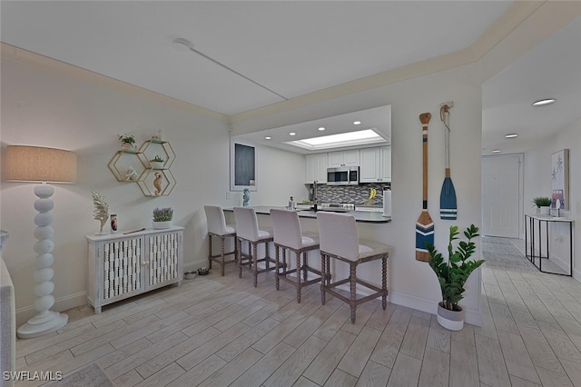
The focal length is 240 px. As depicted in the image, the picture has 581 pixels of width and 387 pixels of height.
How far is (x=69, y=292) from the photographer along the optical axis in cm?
251

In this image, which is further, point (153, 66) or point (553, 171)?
point (553, 171)

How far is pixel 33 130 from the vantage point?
2.28 m

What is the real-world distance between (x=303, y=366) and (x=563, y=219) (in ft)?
13.7

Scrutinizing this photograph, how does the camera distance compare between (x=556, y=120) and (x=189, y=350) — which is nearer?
(x=189, y=350)

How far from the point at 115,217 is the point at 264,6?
102 inches

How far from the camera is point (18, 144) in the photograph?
2209 millimetres

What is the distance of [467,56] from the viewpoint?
214 cm

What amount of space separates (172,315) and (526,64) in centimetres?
362

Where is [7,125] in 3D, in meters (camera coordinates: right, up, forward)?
(-2.50, 0.60, 2.15)

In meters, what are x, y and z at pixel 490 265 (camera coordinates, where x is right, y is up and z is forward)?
(3.20, -1.15, 3.88)

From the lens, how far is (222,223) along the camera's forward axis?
3.43m

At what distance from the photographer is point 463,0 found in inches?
62.2

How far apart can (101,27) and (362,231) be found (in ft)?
9.85

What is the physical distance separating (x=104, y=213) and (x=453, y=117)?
3596mm

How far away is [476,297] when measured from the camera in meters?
2.16

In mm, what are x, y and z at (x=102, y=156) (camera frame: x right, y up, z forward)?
(-2124, 415, 2742)

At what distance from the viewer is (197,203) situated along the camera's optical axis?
3.73 m

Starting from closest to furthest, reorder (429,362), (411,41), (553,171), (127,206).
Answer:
1. (429,362)
2. (411,41)
3. (127,206)
4. (553,171)

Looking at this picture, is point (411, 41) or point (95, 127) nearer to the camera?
point (411, 41)

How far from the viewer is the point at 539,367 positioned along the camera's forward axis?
5.41ft

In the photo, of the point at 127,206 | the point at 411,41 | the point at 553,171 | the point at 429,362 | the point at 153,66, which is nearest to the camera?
the point at 429,362

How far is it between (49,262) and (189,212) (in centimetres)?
162
